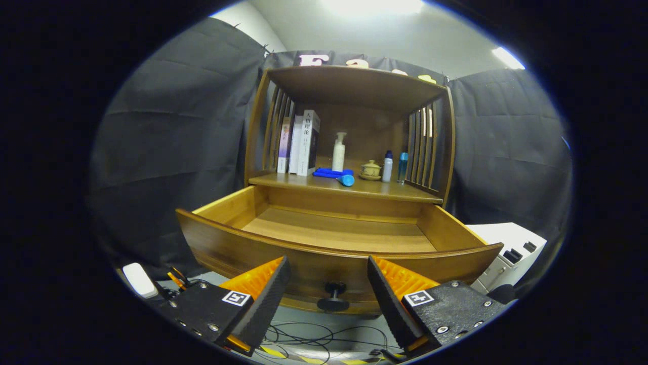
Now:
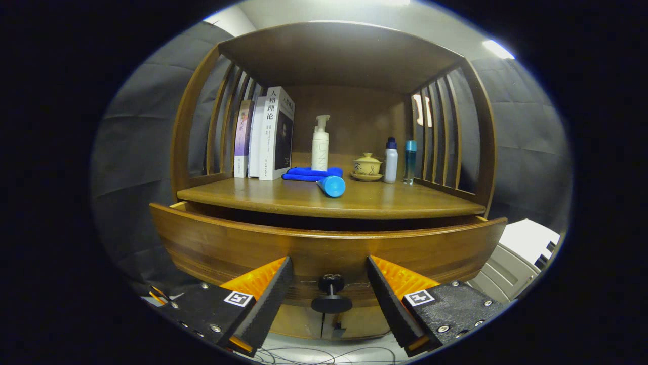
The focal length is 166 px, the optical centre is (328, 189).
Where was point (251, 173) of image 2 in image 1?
[291, 170]
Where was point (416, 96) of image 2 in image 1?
[412, 116]
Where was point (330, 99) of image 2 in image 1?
[347, 117]
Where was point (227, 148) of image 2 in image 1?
[272, 151]
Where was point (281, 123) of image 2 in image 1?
[313, 137]
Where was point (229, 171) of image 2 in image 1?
[273, 167]
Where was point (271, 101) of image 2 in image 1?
[307, 121]
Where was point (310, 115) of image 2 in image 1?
[331, 128]
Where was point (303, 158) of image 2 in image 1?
[325, 161]
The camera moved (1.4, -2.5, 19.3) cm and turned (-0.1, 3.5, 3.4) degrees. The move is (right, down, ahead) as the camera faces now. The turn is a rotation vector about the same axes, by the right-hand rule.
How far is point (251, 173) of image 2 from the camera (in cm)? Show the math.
Match in image 1: (291, 170)
Lens distortion: too large to triangulate
Depth by eye ~ 37.2 cm
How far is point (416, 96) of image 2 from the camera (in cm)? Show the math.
Match in image 1: (412, 116)
Lens distortion: too large to triangulate
Depth by eye ~ 41.5 cm
